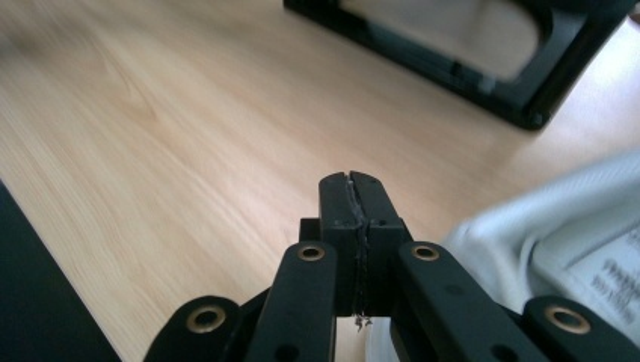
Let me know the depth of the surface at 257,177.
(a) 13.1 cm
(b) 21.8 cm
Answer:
b
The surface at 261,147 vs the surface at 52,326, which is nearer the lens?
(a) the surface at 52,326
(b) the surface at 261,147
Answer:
a
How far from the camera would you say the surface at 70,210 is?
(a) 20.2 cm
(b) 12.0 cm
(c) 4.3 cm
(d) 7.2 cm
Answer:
a
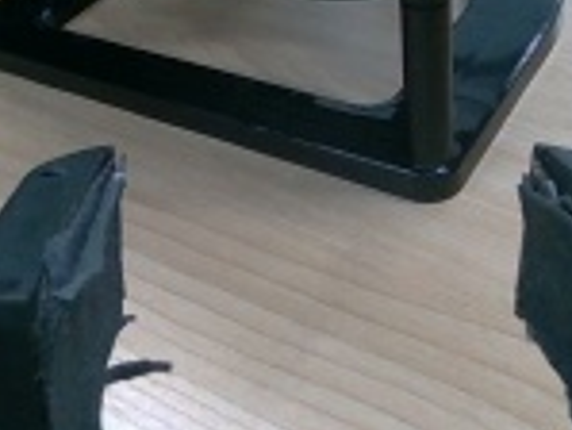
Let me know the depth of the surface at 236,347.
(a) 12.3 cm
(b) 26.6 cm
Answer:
b
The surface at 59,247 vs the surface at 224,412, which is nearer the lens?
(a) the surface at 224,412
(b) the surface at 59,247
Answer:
b
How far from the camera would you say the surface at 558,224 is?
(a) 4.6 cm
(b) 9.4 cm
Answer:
b
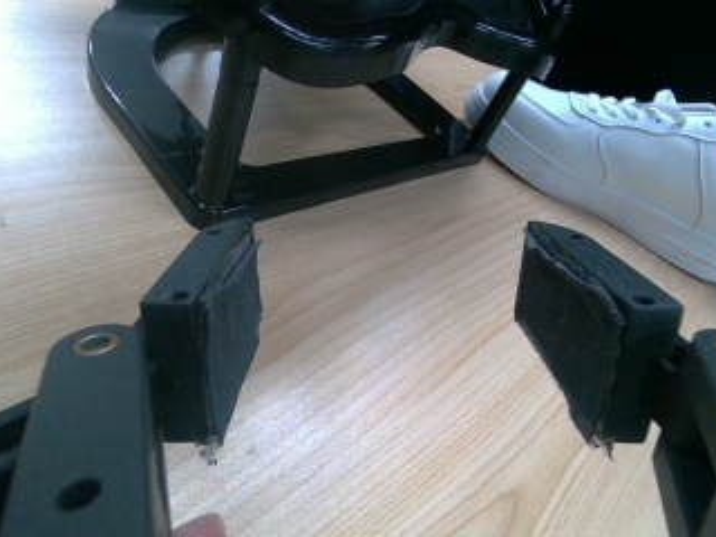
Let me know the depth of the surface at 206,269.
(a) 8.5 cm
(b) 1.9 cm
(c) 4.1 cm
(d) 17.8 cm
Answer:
a
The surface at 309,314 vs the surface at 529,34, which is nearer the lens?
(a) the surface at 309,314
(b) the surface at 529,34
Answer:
a
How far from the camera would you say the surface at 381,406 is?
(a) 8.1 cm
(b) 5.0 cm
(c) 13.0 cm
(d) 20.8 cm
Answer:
d
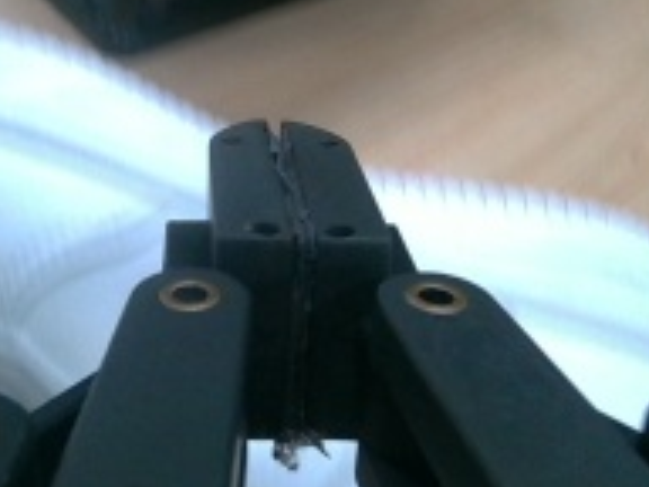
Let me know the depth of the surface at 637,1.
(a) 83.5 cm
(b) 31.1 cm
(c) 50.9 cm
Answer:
c
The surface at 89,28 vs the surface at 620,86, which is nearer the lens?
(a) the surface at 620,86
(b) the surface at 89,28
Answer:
b
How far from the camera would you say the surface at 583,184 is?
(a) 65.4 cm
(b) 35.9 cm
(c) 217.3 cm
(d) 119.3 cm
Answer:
b
